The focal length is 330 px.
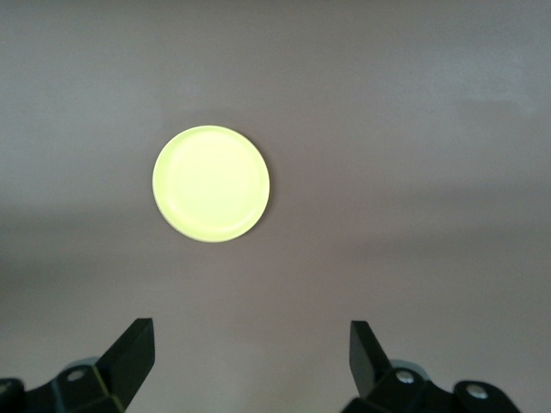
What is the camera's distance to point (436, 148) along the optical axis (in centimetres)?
52.5

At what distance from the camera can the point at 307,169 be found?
53.7cm

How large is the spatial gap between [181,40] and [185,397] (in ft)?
2.066

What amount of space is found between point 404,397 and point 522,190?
57.5 centimetres

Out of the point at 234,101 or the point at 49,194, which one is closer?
the point at 234,101

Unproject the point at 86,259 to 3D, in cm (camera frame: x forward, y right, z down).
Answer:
(57.8, -33.4, 9.0)

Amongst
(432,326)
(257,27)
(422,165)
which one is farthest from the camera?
(432,326)

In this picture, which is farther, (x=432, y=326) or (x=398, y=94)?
(x=432, y=326)

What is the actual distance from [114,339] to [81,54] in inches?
19.25

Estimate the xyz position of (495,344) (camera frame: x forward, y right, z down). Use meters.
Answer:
(0.594, 0.392, 0.246)

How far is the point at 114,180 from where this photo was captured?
548mm

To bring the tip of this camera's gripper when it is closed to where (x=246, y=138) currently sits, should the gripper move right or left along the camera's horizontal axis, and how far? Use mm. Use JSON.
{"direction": "left", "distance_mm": 38}

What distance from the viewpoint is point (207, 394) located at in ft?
2.060

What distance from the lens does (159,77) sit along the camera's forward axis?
1.681 feet

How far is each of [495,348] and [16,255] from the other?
868 mm

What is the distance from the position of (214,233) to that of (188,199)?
70 mm

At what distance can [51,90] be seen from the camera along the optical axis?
0.520 metres

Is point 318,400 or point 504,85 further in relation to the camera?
point 318,400

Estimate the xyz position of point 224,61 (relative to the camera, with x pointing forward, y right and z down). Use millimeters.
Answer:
(506, -81, -223)

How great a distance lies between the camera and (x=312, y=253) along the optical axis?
566mm

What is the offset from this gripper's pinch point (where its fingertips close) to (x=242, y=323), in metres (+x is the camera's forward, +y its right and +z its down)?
(0.432, -0.053, 0.149)

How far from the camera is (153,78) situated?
1.683ft

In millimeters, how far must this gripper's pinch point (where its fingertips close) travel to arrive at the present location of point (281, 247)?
402

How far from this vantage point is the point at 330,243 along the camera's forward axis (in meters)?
0.562

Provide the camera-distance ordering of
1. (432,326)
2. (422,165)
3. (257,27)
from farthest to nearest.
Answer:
1. (432,326)
2. (422,165)
3. (257,27)

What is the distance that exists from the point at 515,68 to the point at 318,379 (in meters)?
0.612

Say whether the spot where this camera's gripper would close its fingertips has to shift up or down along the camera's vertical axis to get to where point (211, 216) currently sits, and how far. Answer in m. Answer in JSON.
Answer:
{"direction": "up", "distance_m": 0.046}
